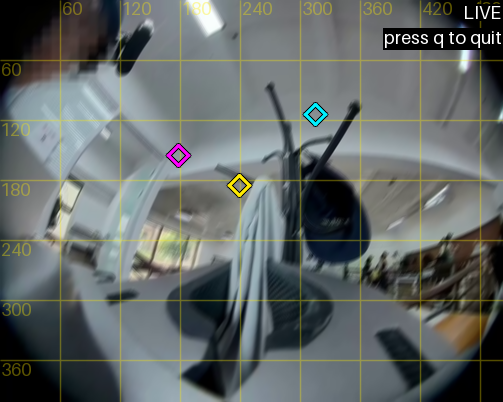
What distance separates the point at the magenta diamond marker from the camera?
170 cm
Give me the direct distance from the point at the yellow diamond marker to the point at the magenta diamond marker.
235 cm
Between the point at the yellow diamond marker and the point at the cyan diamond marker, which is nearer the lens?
the point at the cyan diamond marker
